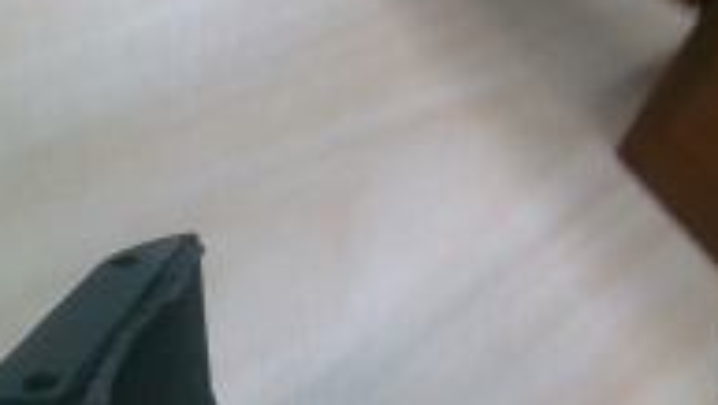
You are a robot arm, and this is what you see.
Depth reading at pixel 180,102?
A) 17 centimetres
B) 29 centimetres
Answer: A)
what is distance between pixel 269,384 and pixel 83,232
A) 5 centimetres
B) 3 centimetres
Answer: A)
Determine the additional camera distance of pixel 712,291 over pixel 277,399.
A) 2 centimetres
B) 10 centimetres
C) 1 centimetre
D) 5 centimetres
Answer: A)
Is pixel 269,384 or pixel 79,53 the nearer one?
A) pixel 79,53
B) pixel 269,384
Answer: B)
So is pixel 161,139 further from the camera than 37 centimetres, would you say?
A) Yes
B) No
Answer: B)
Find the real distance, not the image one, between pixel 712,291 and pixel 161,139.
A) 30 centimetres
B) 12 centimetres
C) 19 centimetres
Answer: B)
